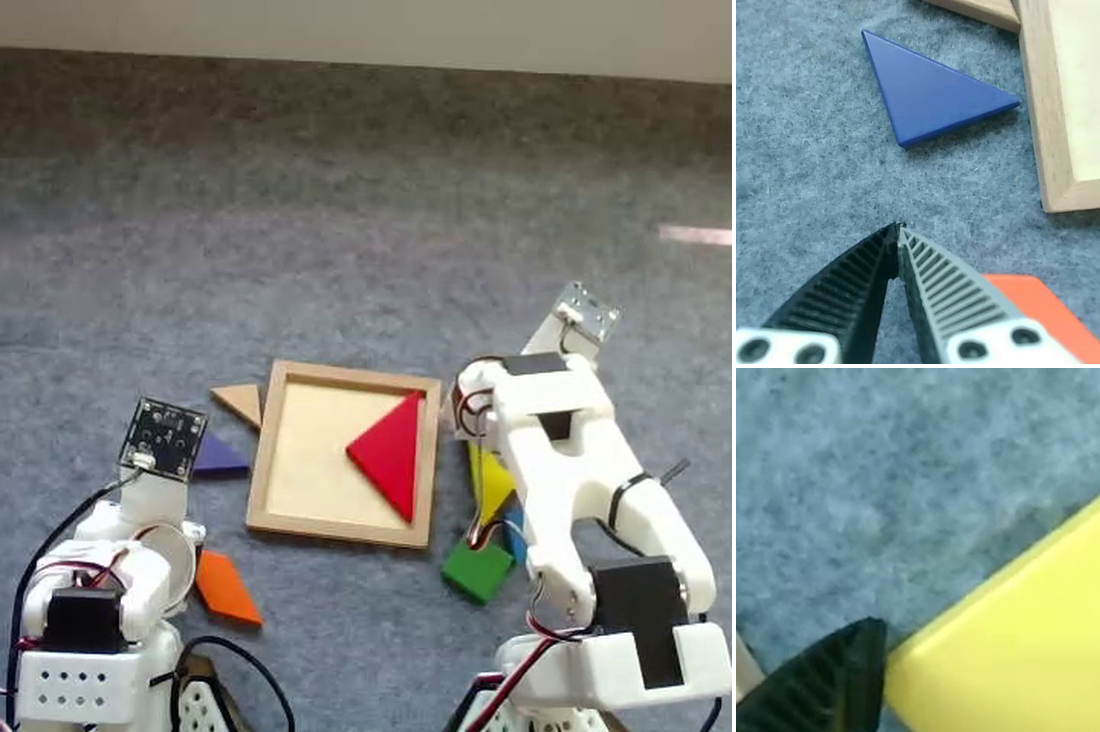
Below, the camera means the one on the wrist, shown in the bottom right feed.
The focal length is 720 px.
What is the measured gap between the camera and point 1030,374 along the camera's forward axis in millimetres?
104

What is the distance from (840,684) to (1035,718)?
0.03m

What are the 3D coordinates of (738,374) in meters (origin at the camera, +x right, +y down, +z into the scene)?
(-0.028, -0.027, 0.113)

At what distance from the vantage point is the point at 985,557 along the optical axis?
0.12 meters

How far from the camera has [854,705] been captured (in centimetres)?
10.8

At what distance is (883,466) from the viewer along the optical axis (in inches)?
4.46

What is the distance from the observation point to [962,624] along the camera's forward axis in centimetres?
11.0

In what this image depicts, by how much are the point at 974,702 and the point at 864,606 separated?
24 millimetres

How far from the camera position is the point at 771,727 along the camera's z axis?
0.312ft

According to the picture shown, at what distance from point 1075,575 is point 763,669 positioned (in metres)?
0.06

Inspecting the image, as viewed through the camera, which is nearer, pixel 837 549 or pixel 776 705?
pixel 776 705

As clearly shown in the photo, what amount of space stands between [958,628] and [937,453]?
2.7 cm

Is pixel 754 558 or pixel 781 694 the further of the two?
pixel 754 558

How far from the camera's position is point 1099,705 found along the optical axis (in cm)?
11.0

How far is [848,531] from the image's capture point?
0.12 metres

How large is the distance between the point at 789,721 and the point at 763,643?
0.111 feet

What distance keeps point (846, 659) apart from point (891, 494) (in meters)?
0.03

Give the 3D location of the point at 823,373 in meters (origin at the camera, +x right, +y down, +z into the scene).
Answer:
(-0.015, -0.027, 0.110)

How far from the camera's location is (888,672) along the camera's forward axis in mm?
116

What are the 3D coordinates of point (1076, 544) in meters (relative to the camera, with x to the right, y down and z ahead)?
(0.023, -0.001, 0.102)
